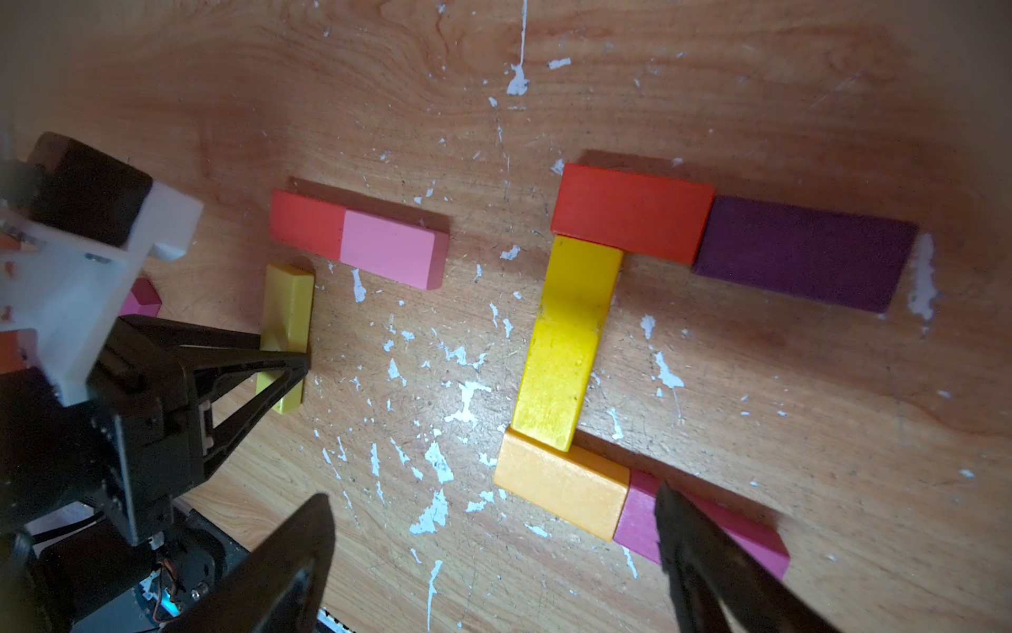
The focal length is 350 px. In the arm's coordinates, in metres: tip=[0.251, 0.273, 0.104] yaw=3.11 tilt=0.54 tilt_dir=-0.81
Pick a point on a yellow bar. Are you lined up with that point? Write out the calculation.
Yellow bar: pixel (567, 339)
Where the gripper would land: (561, 411)
Offset right in the image ≈ 0.002 m
Offset up in the image ≈ 0.032 m
Image right, in the arm's axes = (cos(yaw), sin(yaw)) = (cos(3.11), sin(3.11)) = (-1.000, 0.032)
Image up, in the arm's axes = (-sin(yaw), cos(yaw)) = (-0.032, -1.000)
Move = offset right × image right + offset up × image up = 0.002 × (-1.000, 0.032) + 0.032 × (-0.032, -1.000) = (-0.003, -0.032) m
New position = tip + move = (0.251, 0.273) + (-0.003, -0.032) = (0.248, 0.241) m
Length of the move = √((-0.003)² + (-0.032)²) = 0.032 m
Lined up (within 0.02 m)? 0.032 ≥ 0.02, so no
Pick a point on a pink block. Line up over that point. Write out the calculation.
Pink block: pixel (391, 249)
Where the gripper would land: (561, 411)
Offset right in the image ≈ -0.093 m
Offset up in the image ≈ 0.071 m
Image right, in the arm's axes = (cos(yaw), sin(yaw)) = (cos(3.11), sin(3.11)) = (-1.000, 0.032)
Image up, in the arm's axes = (-sin(yaw), cos(yaw)) = (-0.032, -1.000)
Move = offset right × image right + offset up × image up = -0.093 × (-1.000, 0.032) + 0.071 × (-0.032, -1.000) = (0.091, -0.074) m
New position = tip + move = (0.251, 0.273) + (0.091, -0.074) = (0.342, 0.199) m
Length of the move = √(0.091² + (-0.074)²) = 0.117 m
Lined up to begin with (within 0.02 m)? 0.117 ≥ 0.02, so no
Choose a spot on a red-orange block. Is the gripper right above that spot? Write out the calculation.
Red-orange block: pixel (630, 211)
Where the gripper would land: (561, 411)
Offset right in the image ≈ 0.026 m
Offset up in the image ≈ 0.084 m
Image right, in the arm's axes = (cos(yaw), sin(yaw)) = (cos(3.11), sin(3.11)) = (-1.000, 0.032)
Image up, in the arm's axes = (-sin(yaw), cos(yaw)) = (-0.032, -1.000)
Move = offset right × image right + offset up × image up = 0.026 × (-1.000, 0.032) + 0.084 × (-0.032, -1.000) = (-0.029, -0.083) m
New position = tip + move = (0.251, 0.273) + (-0.029, -0.083) = (0.222, 0.190) m
Length of the move = √((-0.029)² + (-0.083)²) = 0.088 m
Lined up (within 0.02 m)? 0.088 ≥ 0.02, so no
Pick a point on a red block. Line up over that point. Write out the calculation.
Red block: pixel (306, 222)
Where the gripper would land: (561, 411)
Offset right in the image ≈ -0.155 m
Offset up in the image ≈ 0.086 m
Image right, in the arm's axes = (cos(yaw), sin(yaw)) = (cos(3.11), sin(3.11)) = (-1.000, 0.032)
Image up, in the arm's axes = (-sin(yaw), cos(yaw)) = (-0.032, -1.000)
Move = offset right × image right + offset up × image up = -0.155 × (-1.000, 0.032) + 0.086 × (-0.032, -1.000) = (0.152, -0.091) m
New position = tip + move = (0.251, 0.273) + (0.152, -0.091) = (0.403, 0.182) m
Length of the move = √(0.152² + (-0.091)²) = 0.177 m
Lined up to begin with (within 0.02 m)? 0.177 ≥ 0.02, so no
